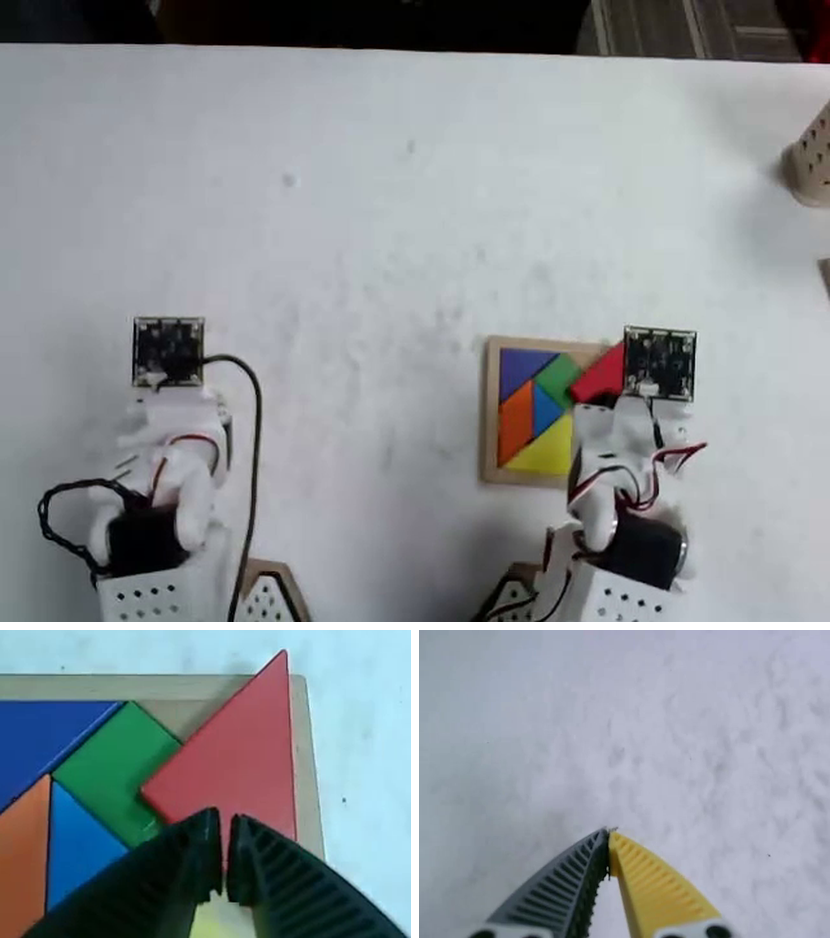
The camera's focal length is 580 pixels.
Along the camera's viewing axis, the red triangle at column 237, row 747 is nineteen centimetres out.
The camera sees the point at column 267, row 645 at a depth of twenty centimetres.
Seen from the camera, of the point at column 167, row 846 and the point at column 8, row 807 the further one is the point at column 8, row 807.
Along the camera's viewing axis, the point at column 71, row 851 is eighteen centimetres out.
